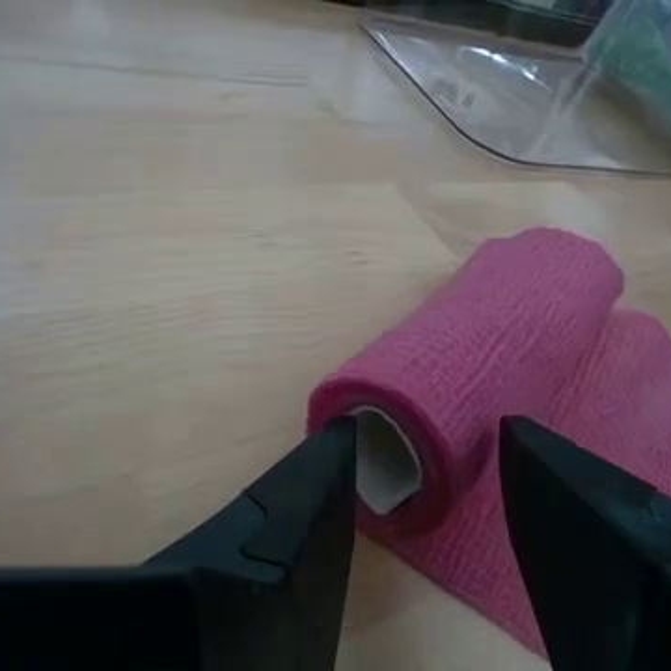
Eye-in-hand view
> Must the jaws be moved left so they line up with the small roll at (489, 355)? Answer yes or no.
No.
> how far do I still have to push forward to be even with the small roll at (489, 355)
0.022m.
